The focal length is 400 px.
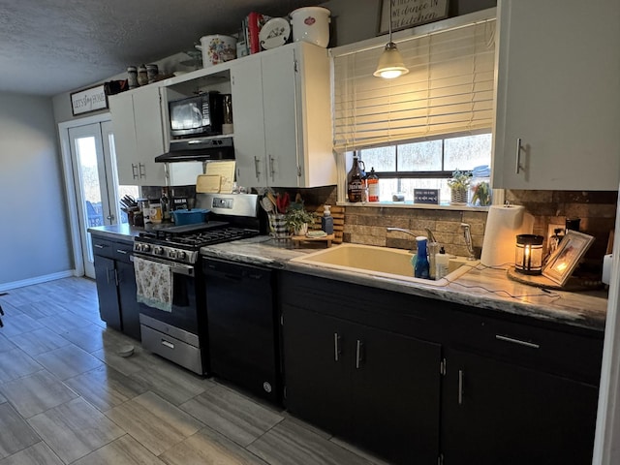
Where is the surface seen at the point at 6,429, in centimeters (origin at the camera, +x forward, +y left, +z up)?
(230, 174, -113)

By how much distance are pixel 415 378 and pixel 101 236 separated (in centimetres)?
288

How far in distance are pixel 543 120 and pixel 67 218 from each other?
18.9ft

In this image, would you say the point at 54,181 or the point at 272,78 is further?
the point at 54,181

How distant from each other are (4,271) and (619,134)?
6063 mm

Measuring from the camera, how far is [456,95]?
2.09 metres

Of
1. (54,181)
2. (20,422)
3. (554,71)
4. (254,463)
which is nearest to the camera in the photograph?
(554,71)

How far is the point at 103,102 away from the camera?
4434 mm

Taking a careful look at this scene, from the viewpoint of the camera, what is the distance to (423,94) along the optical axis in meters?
2.20

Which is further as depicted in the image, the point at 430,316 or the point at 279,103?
the point at 279,103

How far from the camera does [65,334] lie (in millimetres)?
3611

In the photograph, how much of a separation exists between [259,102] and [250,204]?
79 centimetres

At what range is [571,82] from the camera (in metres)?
1.46

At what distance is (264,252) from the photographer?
2.39 m

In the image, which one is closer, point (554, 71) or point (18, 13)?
point (554, 71)

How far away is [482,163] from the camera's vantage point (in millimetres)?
2180

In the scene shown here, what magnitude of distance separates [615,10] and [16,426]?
3.45m

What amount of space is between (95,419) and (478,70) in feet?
9.39

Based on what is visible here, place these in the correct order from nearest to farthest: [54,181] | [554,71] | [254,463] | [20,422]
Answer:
[554,71] < [254,463] < [20,422] < [54,181]

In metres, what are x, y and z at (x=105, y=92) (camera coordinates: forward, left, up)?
(4.18, 2.13, 1.46)

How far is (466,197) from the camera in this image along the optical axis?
217 centimetres

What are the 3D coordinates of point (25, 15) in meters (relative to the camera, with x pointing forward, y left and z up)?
(2.55, 1.81, 1.38)

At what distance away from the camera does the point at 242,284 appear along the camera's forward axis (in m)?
2.35
